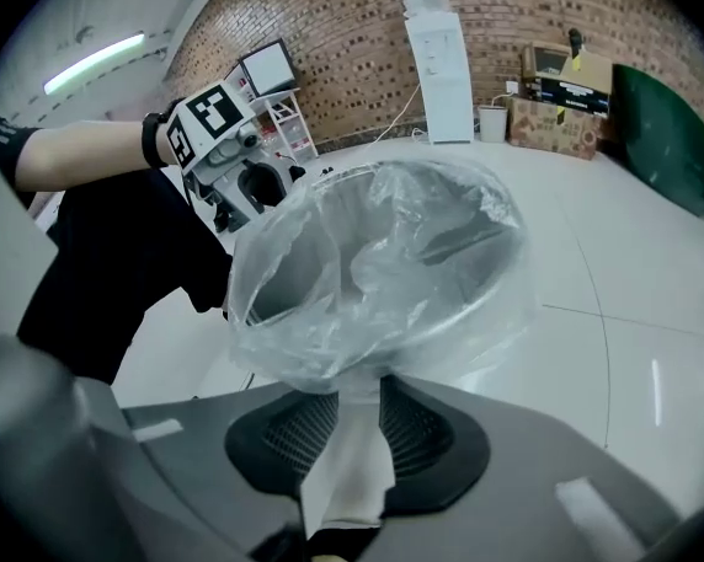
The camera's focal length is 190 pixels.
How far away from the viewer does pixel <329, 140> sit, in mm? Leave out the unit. 1688
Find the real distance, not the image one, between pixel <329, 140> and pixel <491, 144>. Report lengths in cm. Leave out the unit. 153.3
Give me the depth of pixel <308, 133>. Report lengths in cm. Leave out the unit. 160.5
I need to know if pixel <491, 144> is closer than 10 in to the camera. Nope
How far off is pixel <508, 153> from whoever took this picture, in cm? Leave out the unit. 72.6
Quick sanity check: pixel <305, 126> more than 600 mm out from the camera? Yep
